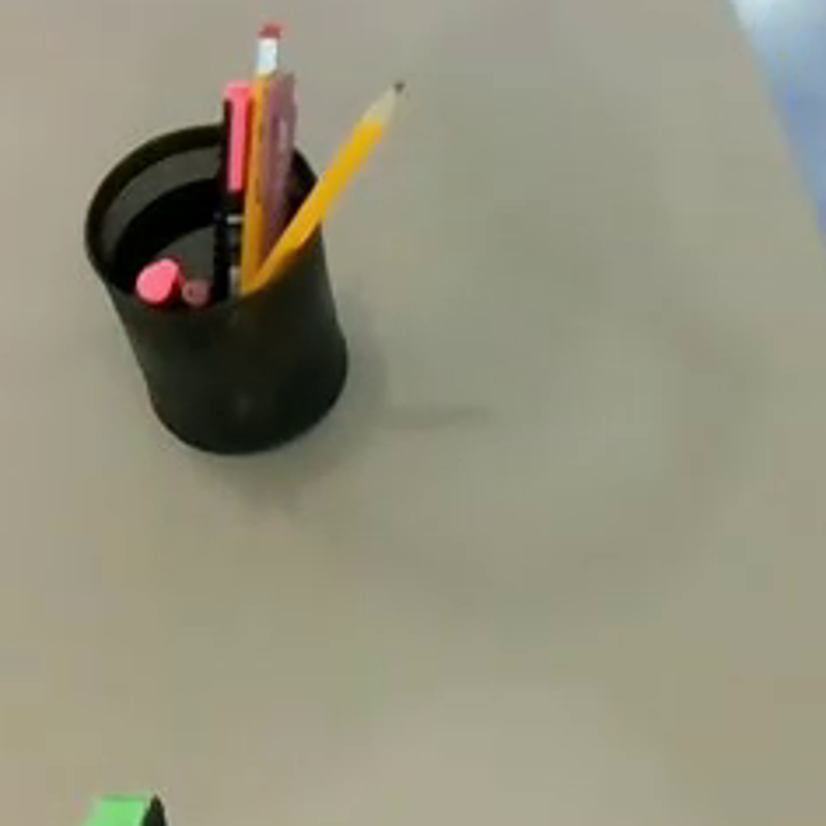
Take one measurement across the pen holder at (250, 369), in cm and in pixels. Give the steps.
Real size: about 12.4 cm
Edges: (159, 137), (286, 441)
Size in the image = sqrt((286 - 159)^2 + (441 - 137)^2) = 329 px
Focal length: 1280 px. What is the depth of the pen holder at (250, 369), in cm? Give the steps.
Depth = focal length * real size / size in the image = 1280 * 12.4 / 329 = 48.2 cm
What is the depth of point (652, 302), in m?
0.523
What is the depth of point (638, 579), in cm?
46.5
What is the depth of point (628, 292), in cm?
52.6
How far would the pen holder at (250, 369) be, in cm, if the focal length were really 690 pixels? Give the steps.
Depth = focal length * real size / size in the image = 690 * 12.4 / 329 = 26.0 cm
